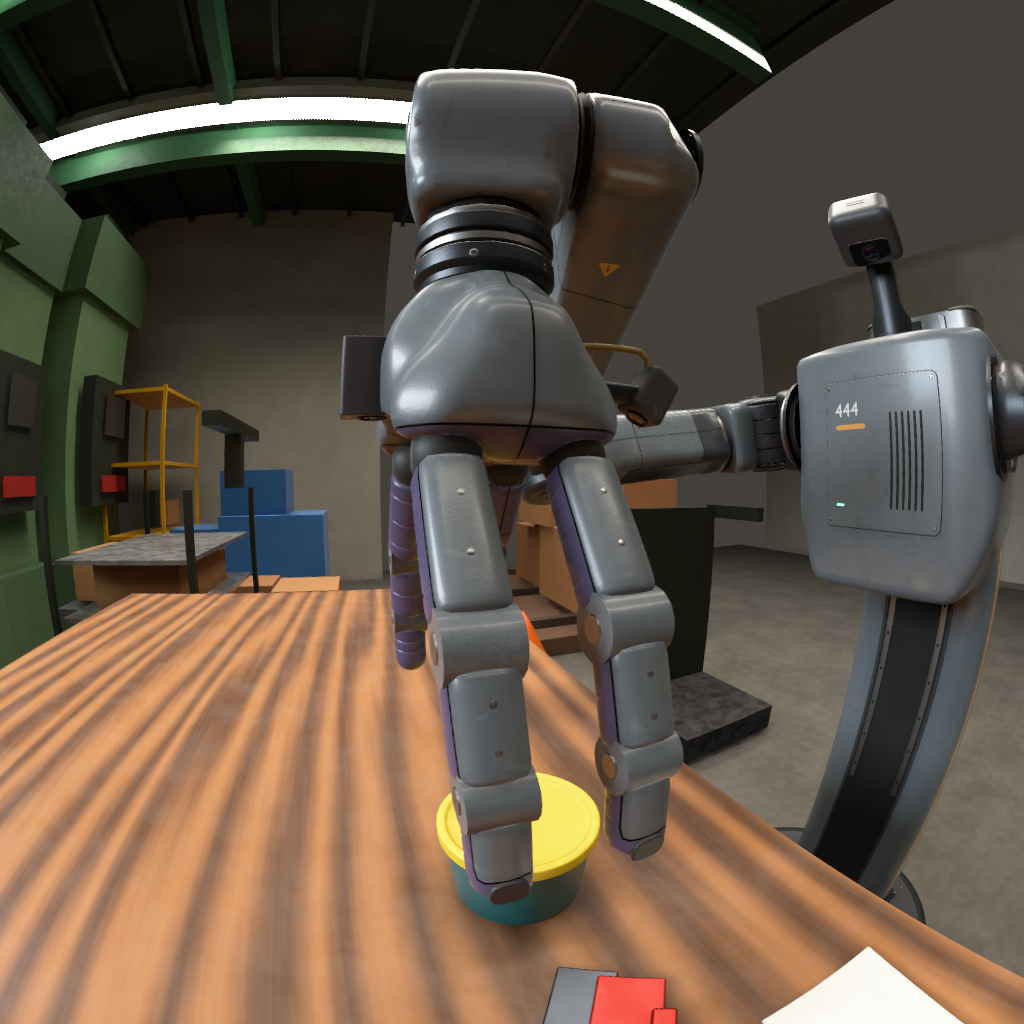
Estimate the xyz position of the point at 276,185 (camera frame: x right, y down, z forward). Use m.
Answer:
(-2.624, -3.638, 3.686)

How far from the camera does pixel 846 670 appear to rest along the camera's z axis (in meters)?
2.046

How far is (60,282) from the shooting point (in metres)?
1.887

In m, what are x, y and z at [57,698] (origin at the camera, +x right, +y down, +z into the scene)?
(-0.621, 0.255, 0.361)

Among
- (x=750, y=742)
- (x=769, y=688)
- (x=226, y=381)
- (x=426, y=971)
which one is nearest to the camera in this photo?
(x=426, y=971)

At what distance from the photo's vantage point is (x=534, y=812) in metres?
0.096

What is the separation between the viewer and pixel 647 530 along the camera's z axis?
6.117ft

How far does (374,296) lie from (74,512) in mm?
3805

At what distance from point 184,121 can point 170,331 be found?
7.986ft

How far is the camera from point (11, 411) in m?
1.534

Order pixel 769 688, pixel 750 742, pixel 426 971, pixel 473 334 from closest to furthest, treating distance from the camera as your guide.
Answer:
pixel 473 334, pixel 426 971, pixel 750 742, pixel 769 688

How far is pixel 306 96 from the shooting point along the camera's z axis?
230.5cm

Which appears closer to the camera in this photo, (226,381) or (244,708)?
(244,708)

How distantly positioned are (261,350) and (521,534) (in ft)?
11.336

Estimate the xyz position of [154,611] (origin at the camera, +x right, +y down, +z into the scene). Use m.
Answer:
(-0.814, 0.227, 0.798)

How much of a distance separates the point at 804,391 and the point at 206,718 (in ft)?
2.861

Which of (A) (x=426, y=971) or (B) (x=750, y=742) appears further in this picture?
(B) (x=750, y=742)

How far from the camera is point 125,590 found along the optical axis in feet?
3.850

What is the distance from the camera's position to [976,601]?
384 mm

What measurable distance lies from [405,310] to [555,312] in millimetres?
60

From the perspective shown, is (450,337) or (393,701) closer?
(450,337)

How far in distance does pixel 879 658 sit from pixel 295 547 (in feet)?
11.326

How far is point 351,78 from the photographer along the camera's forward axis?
7.505 feet
